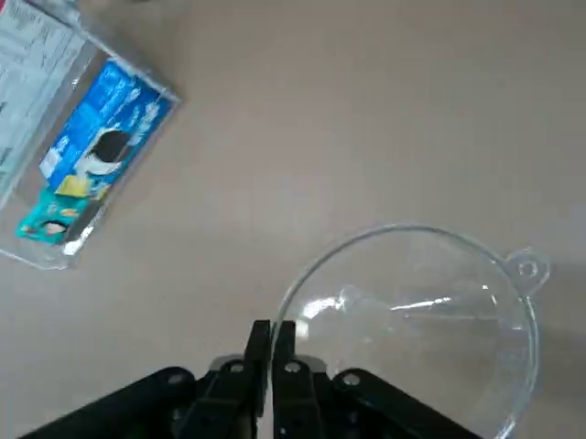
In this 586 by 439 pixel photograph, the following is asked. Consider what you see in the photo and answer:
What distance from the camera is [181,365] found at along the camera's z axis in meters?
0.447

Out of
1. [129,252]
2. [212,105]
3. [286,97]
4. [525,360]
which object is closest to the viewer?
[525,360]

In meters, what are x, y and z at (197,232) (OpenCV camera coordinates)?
(-0.122, 0.010, 0.446)

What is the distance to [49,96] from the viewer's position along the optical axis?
16.90 inches

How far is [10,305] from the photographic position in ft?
1.892

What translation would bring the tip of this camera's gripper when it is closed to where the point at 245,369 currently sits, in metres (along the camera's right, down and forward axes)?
(-0.007, -0.006, -0.046)

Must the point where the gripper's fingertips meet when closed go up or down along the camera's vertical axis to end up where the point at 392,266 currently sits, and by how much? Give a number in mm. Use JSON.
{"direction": "up", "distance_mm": 32}

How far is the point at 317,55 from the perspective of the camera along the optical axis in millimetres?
397

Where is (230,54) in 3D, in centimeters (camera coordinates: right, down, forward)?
(-8.0, -21.2, 43.9)

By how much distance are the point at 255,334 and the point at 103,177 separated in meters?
0.434

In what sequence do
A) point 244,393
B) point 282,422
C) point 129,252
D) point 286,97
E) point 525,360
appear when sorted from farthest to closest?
point 129,252, point 286,97, point 525,360, point 244,393, point 282,422

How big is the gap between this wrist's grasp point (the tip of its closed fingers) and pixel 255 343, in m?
0.029

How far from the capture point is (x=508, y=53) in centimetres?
32.6

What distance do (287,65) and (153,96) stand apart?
0.563ft

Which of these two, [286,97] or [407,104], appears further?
[286,97]

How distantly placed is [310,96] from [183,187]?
7.73 inches

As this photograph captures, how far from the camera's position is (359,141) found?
0.375 m

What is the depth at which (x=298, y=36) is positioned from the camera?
40.6 centimetres

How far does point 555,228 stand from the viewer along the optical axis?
1.006ft

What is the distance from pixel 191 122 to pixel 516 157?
368mm

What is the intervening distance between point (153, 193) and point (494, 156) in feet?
1.324

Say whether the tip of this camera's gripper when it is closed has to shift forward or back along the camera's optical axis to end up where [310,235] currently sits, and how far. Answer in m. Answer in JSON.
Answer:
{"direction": "forward", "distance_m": 0.234}

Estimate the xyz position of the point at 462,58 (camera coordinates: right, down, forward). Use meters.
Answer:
(0.163, -0.160, 0.340)

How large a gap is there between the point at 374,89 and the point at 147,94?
271 mm

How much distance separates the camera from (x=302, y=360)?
11.4 cm

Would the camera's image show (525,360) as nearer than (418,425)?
No

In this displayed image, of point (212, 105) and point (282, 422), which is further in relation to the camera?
point (212, 105)
